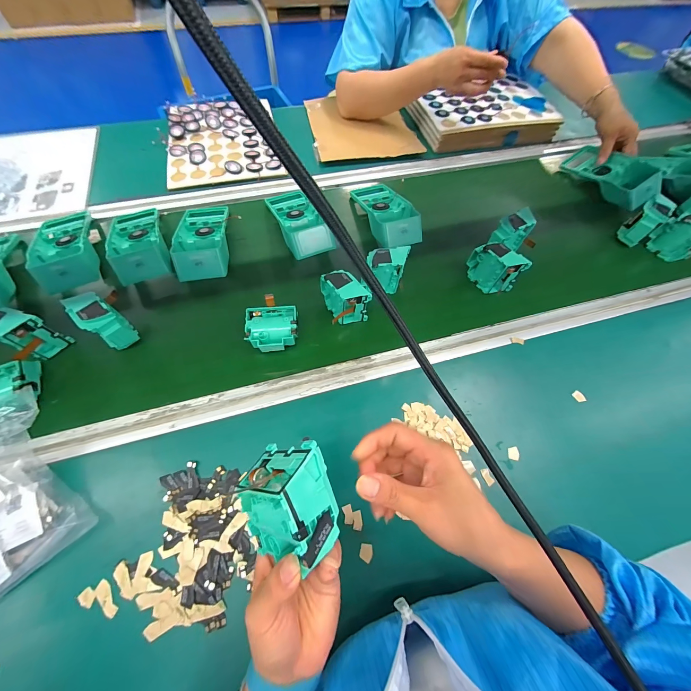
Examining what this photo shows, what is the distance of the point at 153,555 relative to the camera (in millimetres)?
335

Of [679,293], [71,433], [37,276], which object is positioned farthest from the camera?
[679,293]

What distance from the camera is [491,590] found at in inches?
10.31

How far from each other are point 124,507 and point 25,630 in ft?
0.43

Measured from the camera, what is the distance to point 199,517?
34.8 centimetres

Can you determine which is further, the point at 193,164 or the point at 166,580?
the point at 193,164

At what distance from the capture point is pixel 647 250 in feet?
1.93

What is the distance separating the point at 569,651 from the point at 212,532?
338mm

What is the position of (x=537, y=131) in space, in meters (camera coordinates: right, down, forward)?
(0.479, -0.531, 0.734)

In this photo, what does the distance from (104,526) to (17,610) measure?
3.86 inches

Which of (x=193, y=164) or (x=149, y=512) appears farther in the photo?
(x=193, y=164)

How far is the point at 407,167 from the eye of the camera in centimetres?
66.6

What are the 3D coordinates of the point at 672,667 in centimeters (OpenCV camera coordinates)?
(21.4, 21.1, 19.3)

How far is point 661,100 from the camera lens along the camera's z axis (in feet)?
3.20

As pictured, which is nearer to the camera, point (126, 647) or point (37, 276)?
point (126, 647)

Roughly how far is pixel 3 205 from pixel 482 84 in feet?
3.17

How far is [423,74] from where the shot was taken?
0.62m

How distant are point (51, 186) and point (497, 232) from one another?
87.8 cm

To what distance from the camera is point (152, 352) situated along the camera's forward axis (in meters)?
0.46

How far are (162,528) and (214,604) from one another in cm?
10.1

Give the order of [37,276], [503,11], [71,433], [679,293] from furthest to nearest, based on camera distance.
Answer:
[503,11] > [679,293] > [37,276] > [71,433]

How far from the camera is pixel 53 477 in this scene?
0.35 m

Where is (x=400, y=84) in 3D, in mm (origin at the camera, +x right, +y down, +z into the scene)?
(123, -581, 656)
